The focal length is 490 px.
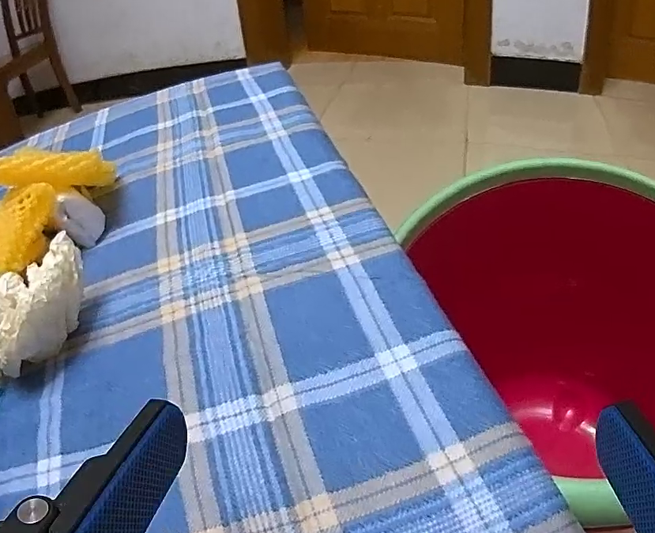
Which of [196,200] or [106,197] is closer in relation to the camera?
[196,200]

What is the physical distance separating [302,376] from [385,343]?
0.116 feet

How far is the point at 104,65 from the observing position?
2.069m

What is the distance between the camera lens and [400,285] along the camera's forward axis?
21.6 centimetres

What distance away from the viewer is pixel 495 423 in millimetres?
157

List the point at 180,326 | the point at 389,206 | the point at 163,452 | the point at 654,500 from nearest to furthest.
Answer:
the point at 654,500 < the point at 163,452 < the point at 180,326 < the point at 389,206

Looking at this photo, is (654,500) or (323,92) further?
(323,92)

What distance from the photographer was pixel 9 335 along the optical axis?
0.600ft

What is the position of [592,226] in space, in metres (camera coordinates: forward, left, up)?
(0.318, -0.191, 0.029)

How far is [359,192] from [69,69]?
2485 millimetres

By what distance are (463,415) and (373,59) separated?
2116mm

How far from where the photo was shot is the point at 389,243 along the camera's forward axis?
0.238 meters

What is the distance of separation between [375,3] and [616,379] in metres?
1.984

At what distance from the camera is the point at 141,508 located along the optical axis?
0.087 meters

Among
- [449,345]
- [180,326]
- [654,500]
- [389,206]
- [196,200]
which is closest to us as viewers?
[654,500]

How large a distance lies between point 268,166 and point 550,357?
0.300 meters

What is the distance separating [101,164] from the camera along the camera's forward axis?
10.59 inches

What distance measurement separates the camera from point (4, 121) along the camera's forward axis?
143.2 cm

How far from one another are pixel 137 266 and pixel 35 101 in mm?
2660

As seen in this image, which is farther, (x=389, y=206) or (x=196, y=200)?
(x=389, y=206)

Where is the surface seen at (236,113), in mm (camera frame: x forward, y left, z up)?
(393, 79, 127)

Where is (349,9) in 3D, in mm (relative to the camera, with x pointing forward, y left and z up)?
(1994, -70, 1155)

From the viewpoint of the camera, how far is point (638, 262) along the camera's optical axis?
306 mm
